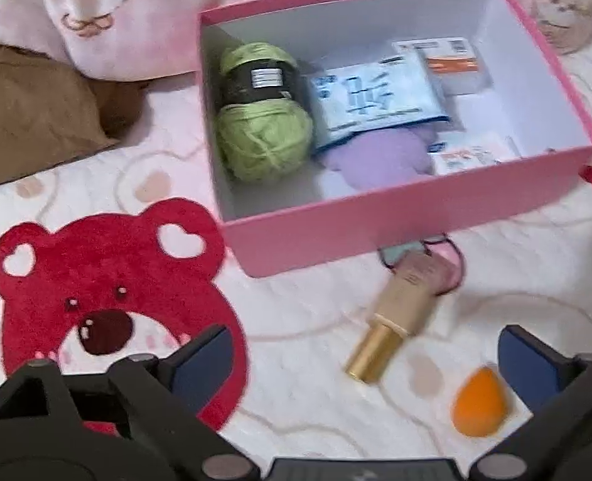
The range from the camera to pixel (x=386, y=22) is 40.8 centimeters.
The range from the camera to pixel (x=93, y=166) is 43.0 centimeters.
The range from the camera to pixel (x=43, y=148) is 40.4 centimeters.
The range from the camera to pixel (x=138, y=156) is 43.2 centimeters.
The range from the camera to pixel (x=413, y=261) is 35.5 centimeters.
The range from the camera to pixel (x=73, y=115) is 38.5 centimeters.
